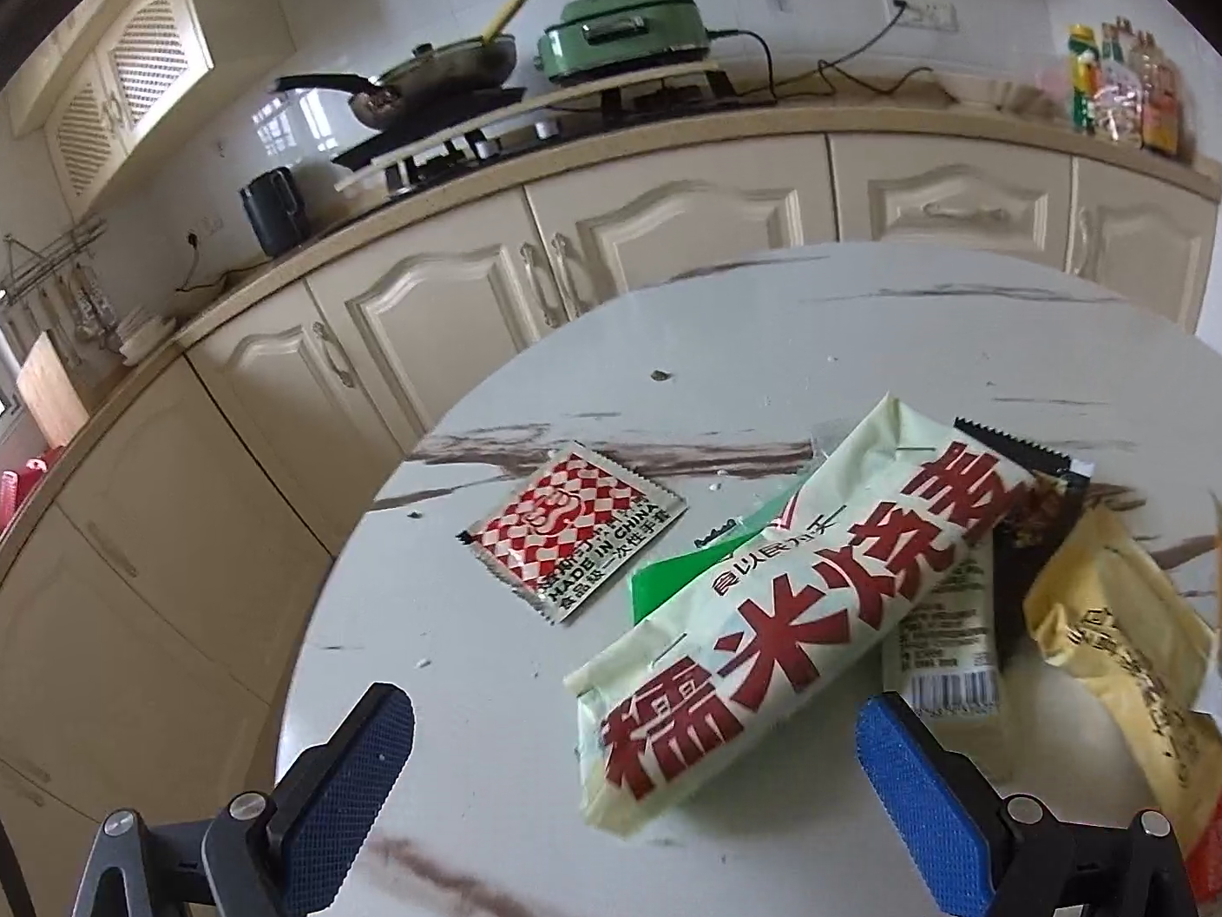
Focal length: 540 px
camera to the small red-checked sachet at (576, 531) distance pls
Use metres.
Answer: Its depth is about 0.199 metres.
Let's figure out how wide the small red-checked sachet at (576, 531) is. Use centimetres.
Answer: Around 6.7 centimetres across.
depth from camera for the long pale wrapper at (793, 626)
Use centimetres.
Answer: Close to 12.1 centimetres.
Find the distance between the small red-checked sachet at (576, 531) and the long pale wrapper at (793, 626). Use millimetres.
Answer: The distance is about 99 millimetres.
